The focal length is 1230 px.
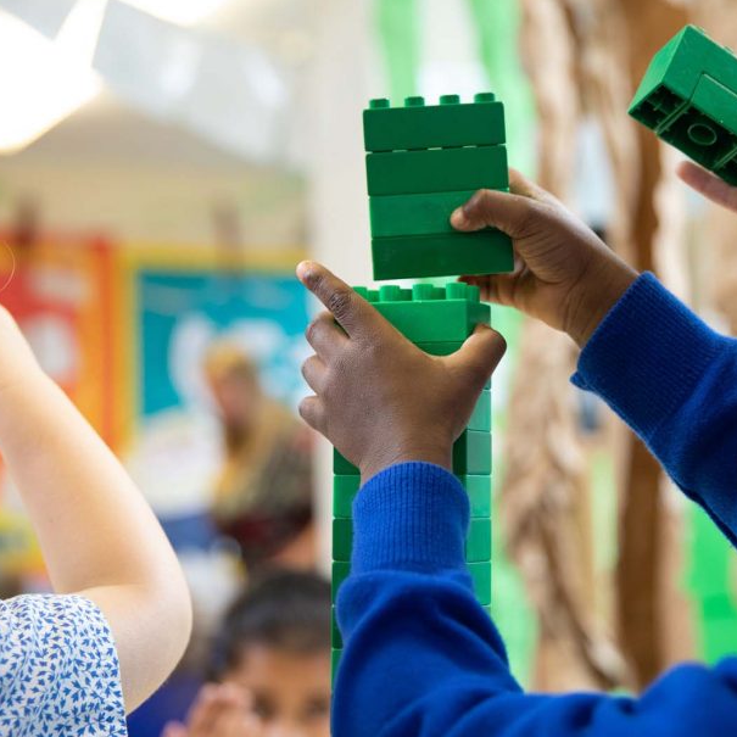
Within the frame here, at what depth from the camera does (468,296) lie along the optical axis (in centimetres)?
64

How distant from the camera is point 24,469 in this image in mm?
644

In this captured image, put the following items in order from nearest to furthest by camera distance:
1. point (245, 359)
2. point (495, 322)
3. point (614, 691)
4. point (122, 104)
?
point (614, 691) < point (495, 322) < point (122, 104) < point (245, 359)

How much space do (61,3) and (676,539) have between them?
3.38 ft

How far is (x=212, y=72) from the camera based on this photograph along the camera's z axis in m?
2.38

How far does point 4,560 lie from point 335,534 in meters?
3.11

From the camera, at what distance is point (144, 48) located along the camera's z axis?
1.93 m

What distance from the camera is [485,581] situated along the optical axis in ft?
2.11

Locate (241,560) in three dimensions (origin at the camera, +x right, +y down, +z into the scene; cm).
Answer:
(-34, 51, 327)

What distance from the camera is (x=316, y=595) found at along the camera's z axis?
1.50 m

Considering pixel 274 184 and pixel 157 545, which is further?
pixel 274 184

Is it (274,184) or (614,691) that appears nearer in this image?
(614,691)

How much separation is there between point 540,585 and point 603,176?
164 cm

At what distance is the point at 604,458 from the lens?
11.1 ft

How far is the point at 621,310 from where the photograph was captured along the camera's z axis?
68 centimetres

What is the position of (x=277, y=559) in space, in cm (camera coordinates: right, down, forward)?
(-23, 48, 306)

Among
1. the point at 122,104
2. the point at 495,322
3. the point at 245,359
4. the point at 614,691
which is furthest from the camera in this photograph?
the point at 245,359

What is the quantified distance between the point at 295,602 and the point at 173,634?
2.78 feet

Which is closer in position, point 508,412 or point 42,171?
point 508,412

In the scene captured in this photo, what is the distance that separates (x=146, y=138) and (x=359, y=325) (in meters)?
3.22

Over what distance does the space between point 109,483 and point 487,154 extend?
26 cm

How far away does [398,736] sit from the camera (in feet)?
1.51

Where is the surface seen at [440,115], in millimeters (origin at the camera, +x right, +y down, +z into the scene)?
(37, -130, 634)
